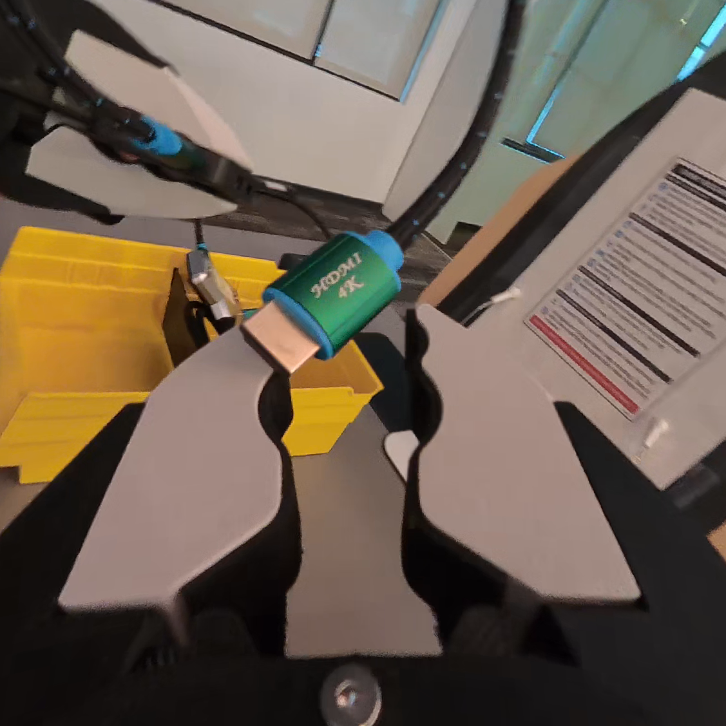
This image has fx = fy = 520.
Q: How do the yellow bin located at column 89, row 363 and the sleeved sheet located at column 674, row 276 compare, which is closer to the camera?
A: the sleeved sheet
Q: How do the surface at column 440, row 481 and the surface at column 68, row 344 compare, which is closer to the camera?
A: the surface at column 440, row 481
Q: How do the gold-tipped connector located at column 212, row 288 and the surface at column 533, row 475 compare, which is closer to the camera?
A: the surface at column 533, row 475
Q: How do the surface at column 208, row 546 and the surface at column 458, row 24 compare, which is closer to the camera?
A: the surface at column 208, row 546
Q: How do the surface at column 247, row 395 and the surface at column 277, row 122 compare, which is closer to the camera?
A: the surface at column 247, row 395
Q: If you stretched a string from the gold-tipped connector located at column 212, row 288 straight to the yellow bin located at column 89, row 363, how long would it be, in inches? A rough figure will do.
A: approx. 5 in
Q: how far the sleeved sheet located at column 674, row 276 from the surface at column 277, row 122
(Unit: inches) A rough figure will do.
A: approx. 121 in
